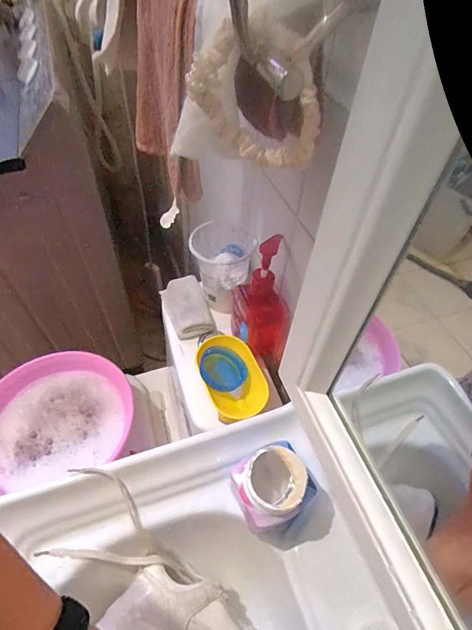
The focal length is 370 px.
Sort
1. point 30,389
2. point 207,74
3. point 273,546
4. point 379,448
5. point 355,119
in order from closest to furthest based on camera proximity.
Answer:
1. point 355,119
2. point 207,74
3. point 273,546
4. point 379,448
5. point 30,389

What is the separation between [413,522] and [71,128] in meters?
0.989

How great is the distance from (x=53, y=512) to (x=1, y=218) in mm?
631

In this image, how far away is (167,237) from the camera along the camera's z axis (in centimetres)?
124.9

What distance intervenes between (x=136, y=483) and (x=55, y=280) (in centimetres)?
78.2

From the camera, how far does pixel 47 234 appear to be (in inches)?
36.92

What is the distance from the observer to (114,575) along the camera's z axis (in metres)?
0.485

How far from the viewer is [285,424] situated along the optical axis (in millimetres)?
553

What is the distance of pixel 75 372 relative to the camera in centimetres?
87.9

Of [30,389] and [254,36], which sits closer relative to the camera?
[254,36]

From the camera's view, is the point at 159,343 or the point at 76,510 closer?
the point at 76,510

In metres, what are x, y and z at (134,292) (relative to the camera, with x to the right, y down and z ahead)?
(-0.362, -0.079, 1.326)

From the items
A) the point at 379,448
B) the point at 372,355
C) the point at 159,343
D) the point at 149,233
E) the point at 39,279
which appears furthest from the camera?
the point at 159,343

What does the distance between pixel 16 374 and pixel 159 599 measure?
1.975 ft

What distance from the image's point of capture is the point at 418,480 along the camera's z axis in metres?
0.574

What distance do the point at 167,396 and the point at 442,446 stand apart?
697 millimetres

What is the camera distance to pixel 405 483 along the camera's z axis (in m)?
0.577

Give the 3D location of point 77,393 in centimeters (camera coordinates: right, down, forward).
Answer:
(-36.4, 18.1, 85.4)

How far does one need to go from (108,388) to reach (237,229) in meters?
0.467

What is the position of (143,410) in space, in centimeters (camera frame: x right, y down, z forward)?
(-23.5, 24.4, 94.2)

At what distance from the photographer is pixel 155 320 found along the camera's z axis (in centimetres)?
145.5

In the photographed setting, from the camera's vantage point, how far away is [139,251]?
4.138 ft
